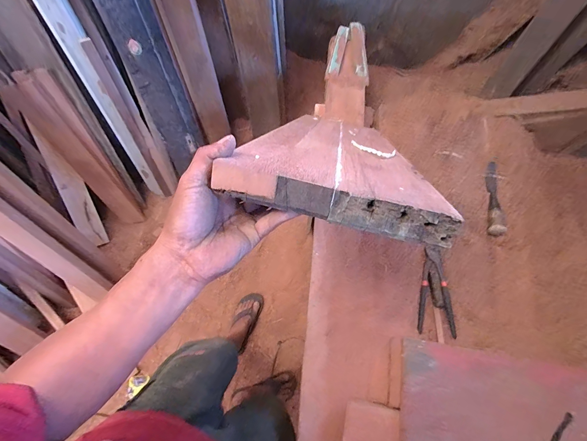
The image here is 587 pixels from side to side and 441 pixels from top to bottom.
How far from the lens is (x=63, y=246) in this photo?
158.3 centimetres

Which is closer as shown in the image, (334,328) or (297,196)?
(297,196)

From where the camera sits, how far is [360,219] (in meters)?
0.256

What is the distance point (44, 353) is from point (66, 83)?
1.288 m

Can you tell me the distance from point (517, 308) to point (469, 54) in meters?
1.618

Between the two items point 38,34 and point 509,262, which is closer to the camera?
point 509,262

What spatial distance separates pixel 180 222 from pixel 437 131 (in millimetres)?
957

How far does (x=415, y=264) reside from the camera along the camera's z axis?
29.88 inches

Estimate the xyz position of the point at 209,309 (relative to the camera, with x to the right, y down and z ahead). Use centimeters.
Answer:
(-41.3, 44.0, 145.6)

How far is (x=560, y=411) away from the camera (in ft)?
1.832

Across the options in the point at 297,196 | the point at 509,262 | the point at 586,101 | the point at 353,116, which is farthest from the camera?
the point at 586,101

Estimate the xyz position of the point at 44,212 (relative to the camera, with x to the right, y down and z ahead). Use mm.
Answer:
(-1215, -38, 1441)

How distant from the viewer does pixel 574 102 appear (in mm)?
1125

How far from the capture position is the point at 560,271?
0.785 metres

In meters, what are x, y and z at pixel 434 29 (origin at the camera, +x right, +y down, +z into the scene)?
(0.803, -1.090, 1.683)

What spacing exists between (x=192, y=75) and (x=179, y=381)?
1115mm

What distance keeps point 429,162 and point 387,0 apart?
1.037 m

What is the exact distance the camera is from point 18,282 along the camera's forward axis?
149.5cm

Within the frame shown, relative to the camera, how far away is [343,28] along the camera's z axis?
112.5 centimetres

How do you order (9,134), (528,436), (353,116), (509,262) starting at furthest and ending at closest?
(9,134)
(353,116)
(509,262)
(528,436)

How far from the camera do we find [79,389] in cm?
26.4

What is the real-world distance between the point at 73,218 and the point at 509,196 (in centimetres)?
189.1

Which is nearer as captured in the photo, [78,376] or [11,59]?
[78,376]
